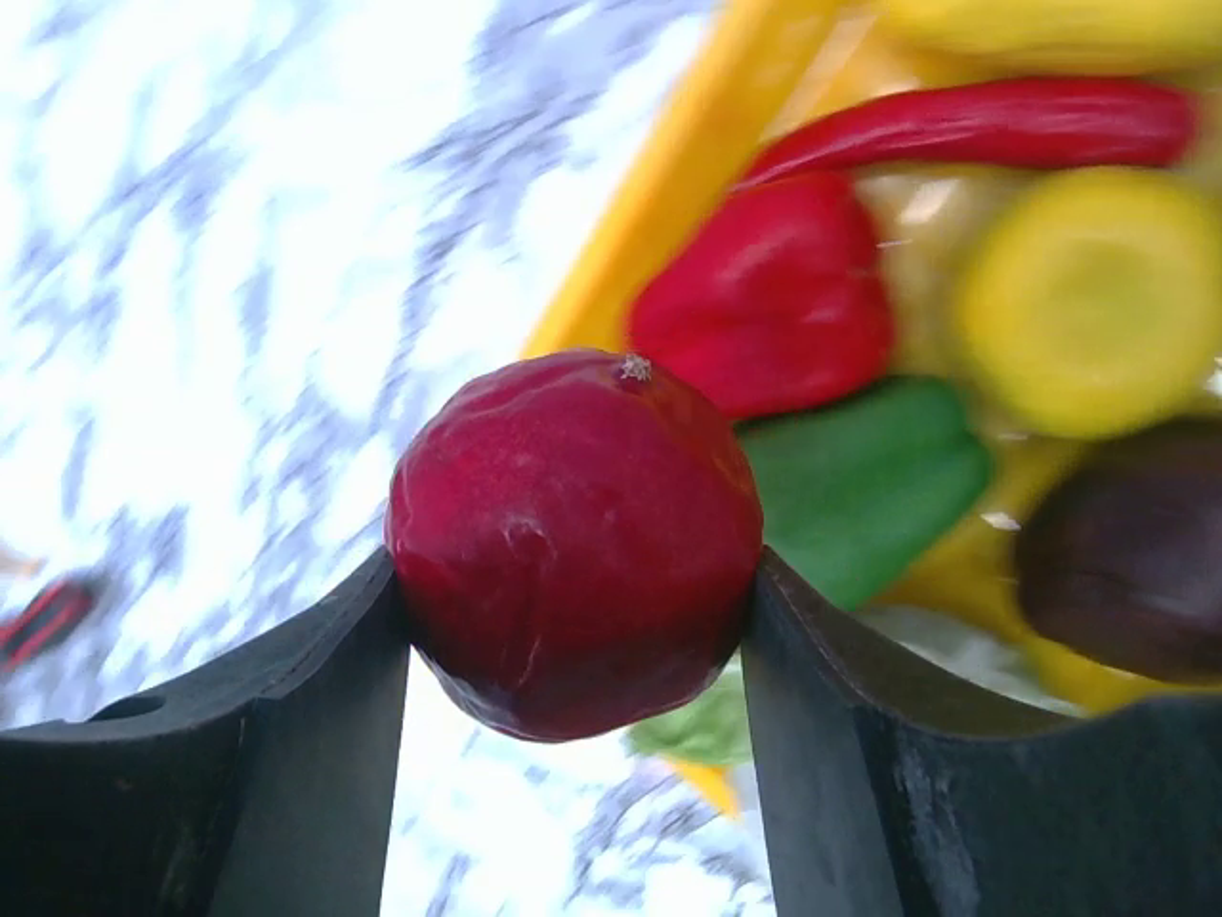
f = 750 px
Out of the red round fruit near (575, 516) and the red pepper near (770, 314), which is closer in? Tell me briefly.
The red round fruit.
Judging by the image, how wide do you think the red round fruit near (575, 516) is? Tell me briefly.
Close to 6.0 cm.
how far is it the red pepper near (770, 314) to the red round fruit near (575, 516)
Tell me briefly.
Looks like 12.8 cm.
